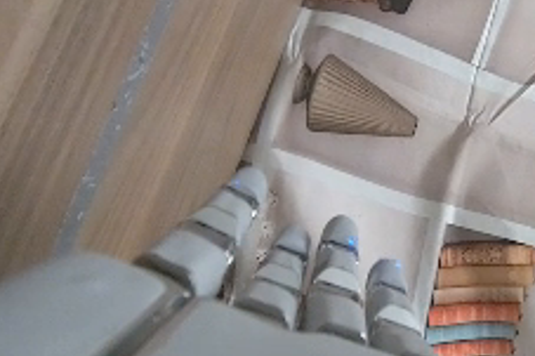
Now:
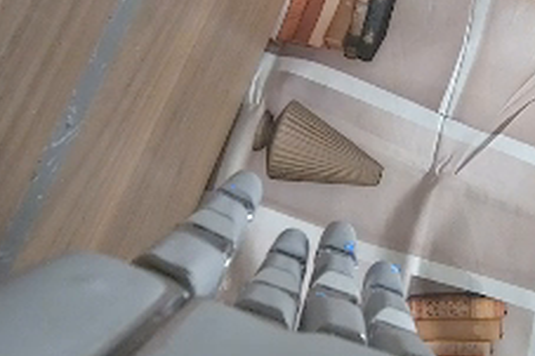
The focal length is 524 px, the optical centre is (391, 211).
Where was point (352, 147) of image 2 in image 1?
[388, 99]
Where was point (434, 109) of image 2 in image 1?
[467, 60]
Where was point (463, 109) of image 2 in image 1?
[495, 60]
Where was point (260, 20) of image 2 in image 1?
out of view
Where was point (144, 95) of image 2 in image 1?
[201, 38]
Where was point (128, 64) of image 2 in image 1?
[189, 6]
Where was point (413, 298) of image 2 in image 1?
[448, 246]
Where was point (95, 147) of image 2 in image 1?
[161, 85]
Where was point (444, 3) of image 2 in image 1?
out of view
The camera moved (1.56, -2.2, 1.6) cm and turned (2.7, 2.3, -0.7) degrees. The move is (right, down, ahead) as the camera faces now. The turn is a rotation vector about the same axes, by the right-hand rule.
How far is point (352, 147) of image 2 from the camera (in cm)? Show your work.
Match in image 1: (388, 99)
Lens distortion: small, but non-square pixels can throw off triangulation
Estimated depth ~ 54.8 cm
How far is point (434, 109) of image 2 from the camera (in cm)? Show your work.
Match in image 1: (467, 60)
Lens distortion: small, but non-square pixels can throw off triangulation
Estimated depth ~ 57.0 cm
